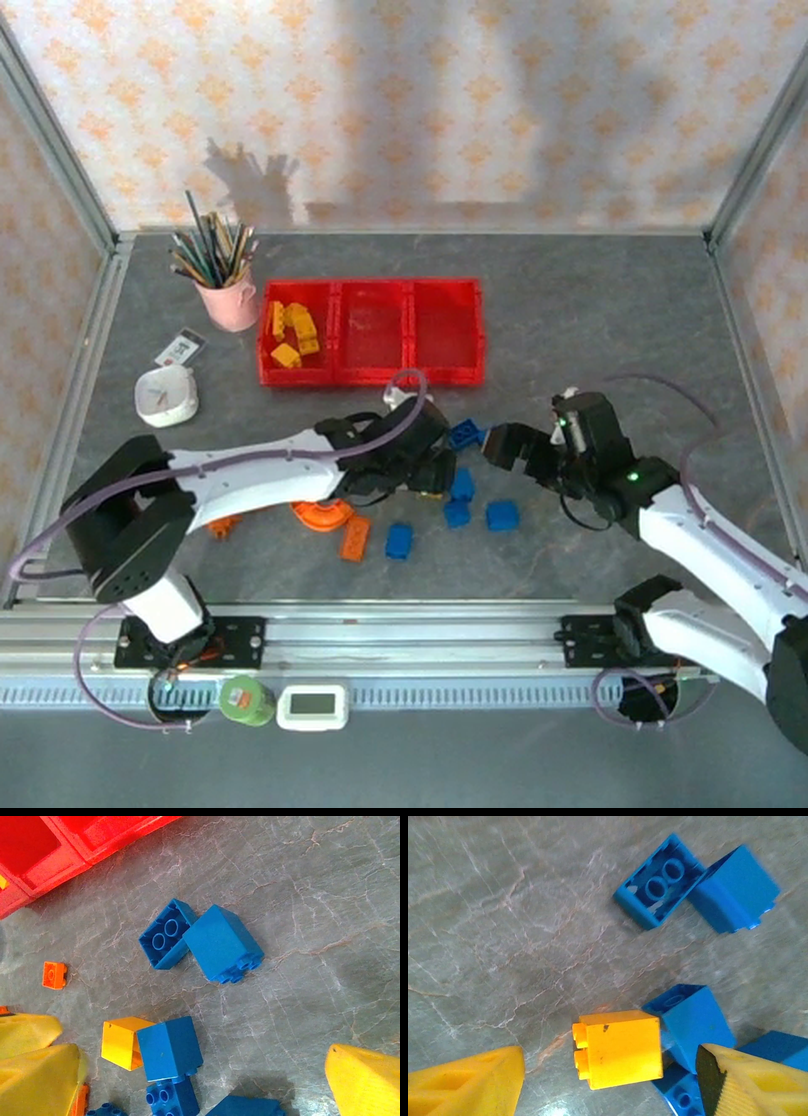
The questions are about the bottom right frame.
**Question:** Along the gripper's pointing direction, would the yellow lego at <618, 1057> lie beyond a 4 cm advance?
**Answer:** Nope

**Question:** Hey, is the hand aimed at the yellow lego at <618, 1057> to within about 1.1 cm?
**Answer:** Nope

